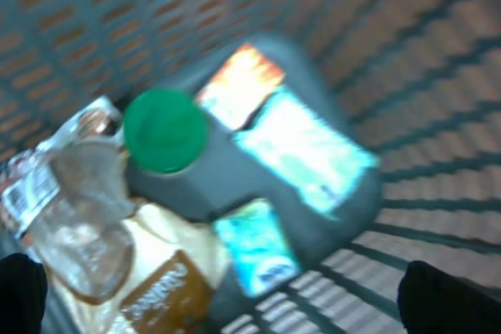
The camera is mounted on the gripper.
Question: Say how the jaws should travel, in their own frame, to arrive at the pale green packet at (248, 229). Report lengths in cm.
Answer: 2.7cm right, 14.4cm down and 19.8cm forward

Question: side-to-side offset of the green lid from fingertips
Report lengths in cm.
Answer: 4.0cm left

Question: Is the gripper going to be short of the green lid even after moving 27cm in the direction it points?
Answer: No

